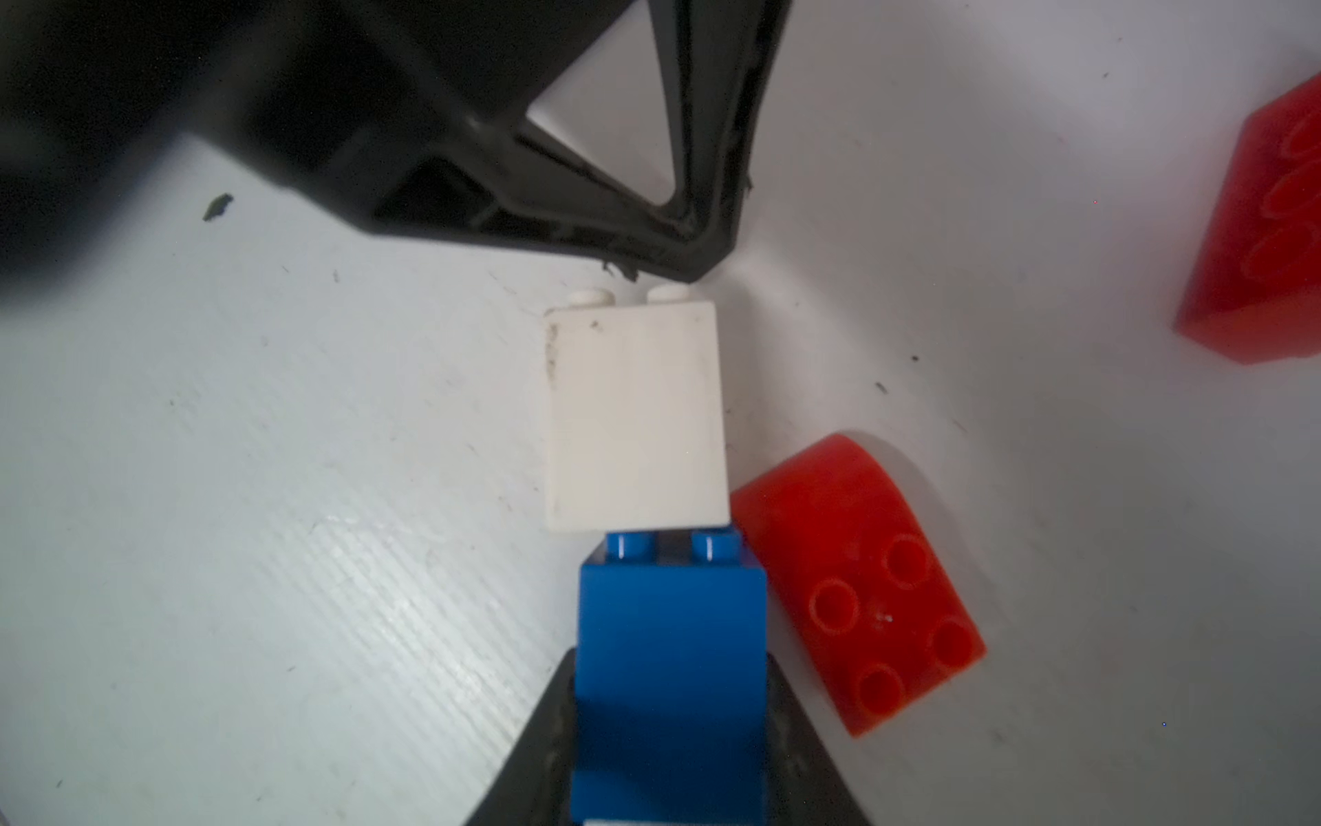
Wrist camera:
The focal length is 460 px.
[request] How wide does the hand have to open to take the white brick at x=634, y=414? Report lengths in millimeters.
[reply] 35 mm
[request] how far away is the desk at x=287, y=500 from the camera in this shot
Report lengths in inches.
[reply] 4.3 in
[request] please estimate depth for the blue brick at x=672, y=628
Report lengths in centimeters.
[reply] 8.1 cm
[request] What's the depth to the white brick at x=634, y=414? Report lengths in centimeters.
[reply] 8.9 cm
